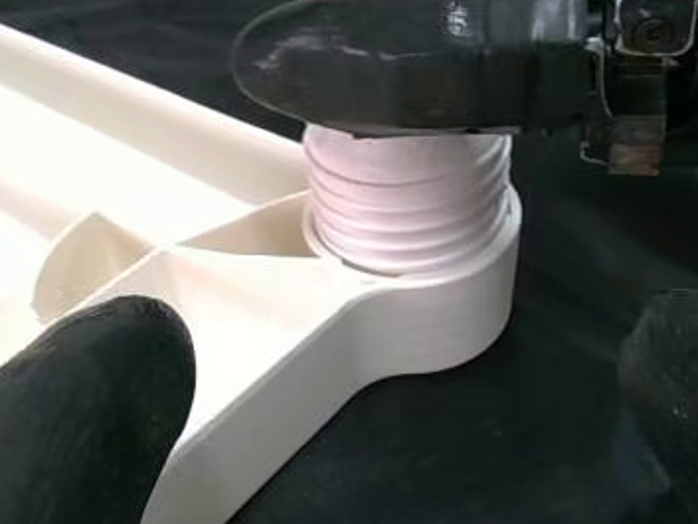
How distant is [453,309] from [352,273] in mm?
26

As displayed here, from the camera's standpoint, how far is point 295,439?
0.197m

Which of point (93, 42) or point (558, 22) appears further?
point (93, 42)

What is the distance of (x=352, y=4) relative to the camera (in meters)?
0.139

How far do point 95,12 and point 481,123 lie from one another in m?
0.336

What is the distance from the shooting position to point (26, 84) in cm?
33.7

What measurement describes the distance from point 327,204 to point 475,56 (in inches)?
2.55

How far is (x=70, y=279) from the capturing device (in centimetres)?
21.7

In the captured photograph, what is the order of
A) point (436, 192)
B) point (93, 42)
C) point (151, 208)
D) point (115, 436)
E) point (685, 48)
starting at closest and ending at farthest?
point (115, 436) < point (685, 48) < point (436, 192) < point (151, 208) < point (93, 42)

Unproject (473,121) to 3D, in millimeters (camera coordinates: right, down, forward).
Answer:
(22, -24, 141)

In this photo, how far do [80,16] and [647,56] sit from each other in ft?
1.173

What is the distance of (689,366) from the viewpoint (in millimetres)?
85

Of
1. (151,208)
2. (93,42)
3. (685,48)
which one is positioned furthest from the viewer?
(93,42)

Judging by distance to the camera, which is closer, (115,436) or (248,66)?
(115,436)

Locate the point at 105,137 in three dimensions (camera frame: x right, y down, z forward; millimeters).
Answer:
(-92, -47, 303)

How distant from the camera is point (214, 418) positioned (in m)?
0.168

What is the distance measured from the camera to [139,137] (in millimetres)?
289

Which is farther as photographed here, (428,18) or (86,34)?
(86,34)

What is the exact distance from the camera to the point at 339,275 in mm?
194

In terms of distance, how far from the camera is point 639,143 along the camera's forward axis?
0.141 m

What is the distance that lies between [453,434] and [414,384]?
18 mm

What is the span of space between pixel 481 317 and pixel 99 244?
0.348 ft

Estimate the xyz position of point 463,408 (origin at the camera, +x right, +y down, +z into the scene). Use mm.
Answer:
(30, 39, 211)
